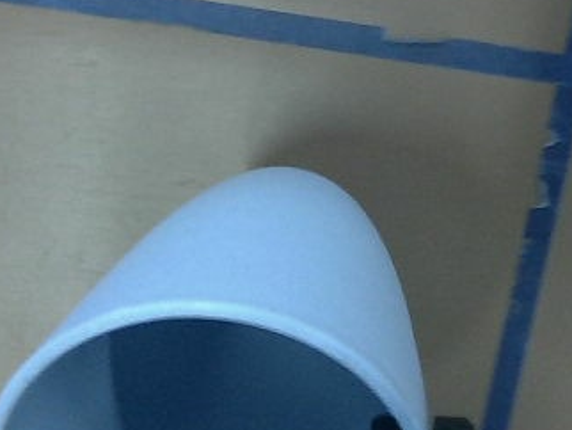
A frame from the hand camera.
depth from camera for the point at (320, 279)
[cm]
Roughly 15.7 cm from the viewpoint.
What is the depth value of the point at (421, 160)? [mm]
Estimated at 281 mm.
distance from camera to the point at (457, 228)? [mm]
Estimated at 285 mm.
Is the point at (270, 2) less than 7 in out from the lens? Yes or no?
no
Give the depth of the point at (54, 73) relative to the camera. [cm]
Roughly 28.3 cm.
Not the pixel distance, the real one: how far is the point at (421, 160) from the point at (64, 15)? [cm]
Roughly 12.9 cm.
